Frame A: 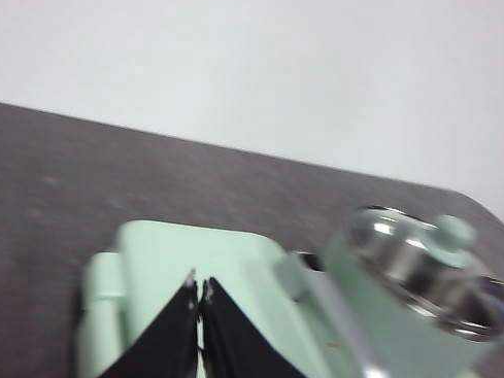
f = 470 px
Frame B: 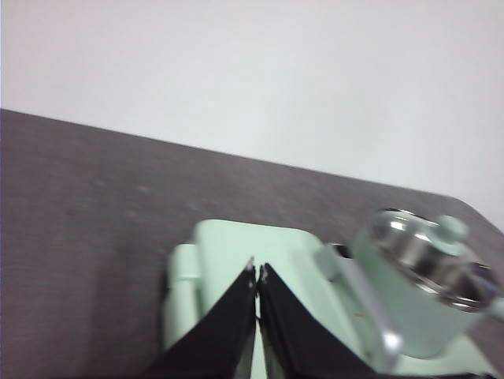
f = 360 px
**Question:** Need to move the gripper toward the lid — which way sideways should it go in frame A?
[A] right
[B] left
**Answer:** A

